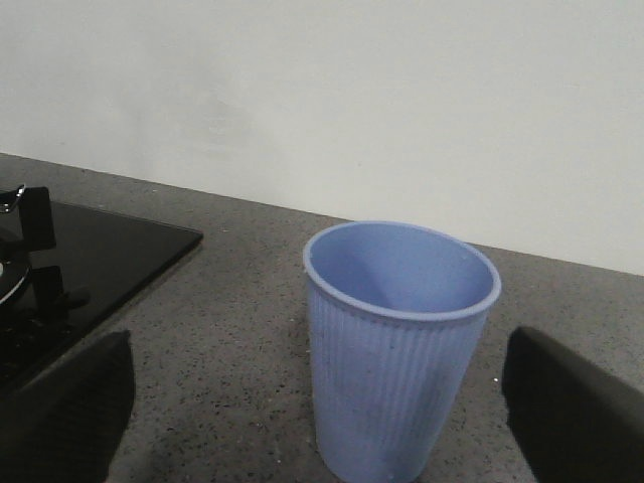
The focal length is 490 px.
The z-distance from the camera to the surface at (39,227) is 37 cm.
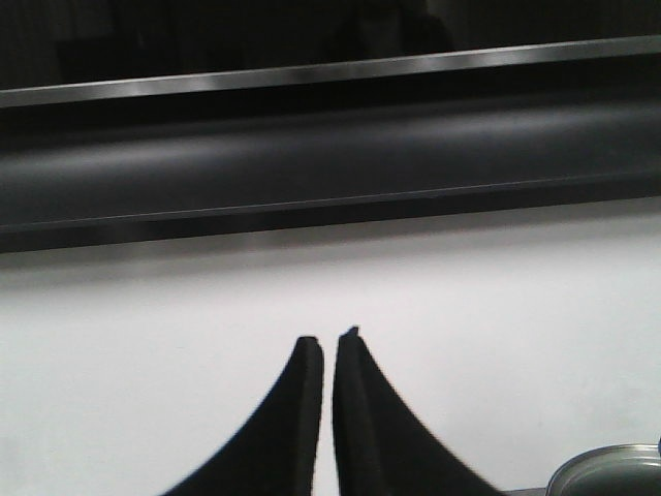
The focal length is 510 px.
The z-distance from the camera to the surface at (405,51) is 42 cm.
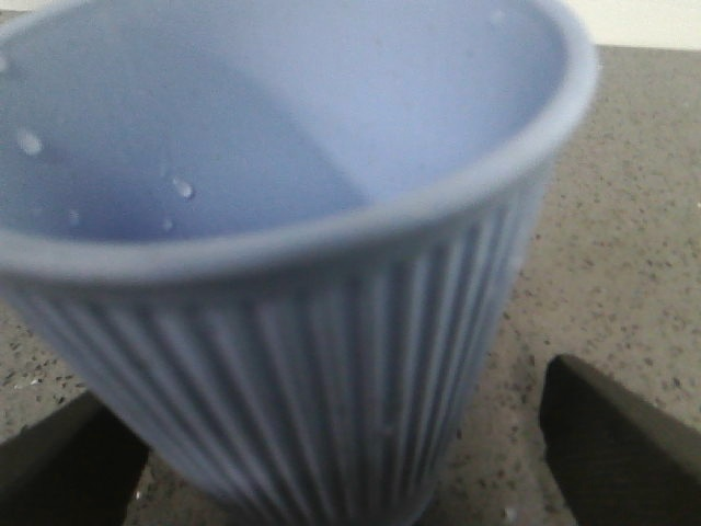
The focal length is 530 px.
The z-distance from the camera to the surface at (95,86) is 9 cm.
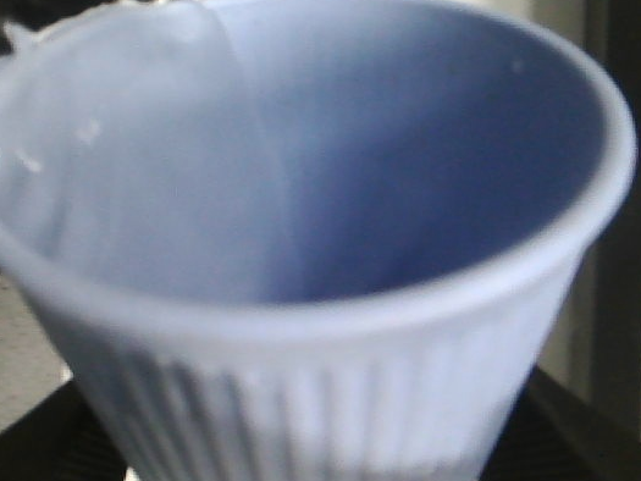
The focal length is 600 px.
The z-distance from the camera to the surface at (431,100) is 11 cm.
